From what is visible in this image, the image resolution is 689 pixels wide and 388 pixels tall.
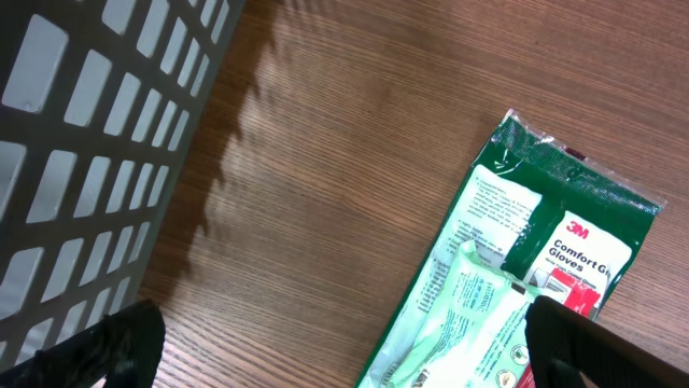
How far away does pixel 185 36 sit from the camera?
0.178 metres

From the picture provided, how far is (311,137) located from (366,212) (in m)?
0.071

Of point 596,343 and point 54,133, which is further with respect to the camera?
point 54,133

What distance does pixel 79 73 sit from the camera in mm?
117

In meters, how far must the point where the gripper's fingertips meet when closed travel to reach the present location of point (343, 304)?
0.176

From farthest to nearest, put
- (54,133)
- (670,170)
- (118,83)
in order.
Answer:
(670,170) > (118,83) > (54,133)

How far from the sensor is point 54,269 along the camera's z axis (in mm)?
141

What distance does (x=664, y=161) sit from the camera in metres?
0.269

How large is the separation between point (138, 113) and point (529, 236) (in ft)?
0.842

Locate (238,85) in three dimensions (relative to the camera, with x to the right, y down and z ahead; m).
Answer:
(-0.082, -0.084, 0.268)

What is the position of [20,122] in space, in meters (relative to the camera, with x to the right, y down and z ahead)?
(-0.096, -0.021, 0.102)

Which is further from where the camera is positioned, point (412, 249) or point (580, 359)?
point (412, 249)

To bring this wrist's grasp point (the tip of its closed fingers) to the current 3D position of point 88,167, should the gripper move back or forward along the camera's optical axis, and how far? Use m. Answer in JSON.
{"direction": "forward", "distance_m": 0.045}

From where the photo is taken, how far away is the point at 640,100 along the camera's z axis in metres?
0.270

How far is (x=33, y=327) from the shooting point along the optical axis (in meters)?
0.141

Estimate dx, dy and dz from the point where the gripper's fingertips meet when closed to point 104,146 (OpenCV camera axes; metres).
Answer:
(-0.100, -0.054, 0.050)

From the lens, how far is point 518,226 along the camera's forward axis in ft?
0.832

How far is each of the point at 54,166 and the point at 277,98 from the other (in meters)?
0.168

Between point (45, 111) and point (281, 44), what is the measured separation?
18.9cm

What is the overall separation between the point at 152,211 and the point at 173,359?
0.123 m

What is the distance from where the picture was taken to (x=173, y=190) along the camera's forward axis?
0.264 meters

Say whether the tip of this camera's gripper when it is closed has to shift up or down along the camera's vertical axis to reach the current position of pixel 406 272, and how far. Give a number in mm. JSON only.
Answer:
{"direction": "down", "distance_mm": 25}

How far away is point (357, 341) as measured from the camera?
0.867 ft

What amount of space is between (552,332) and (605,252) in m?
0.226

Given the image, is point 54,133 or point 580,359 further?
point 54,133

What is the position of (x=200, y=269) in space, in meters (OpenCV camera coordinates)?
(-0.110, 0.057, 0.265)

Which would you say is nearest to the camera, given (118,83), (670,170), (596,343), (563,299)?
(596,343)
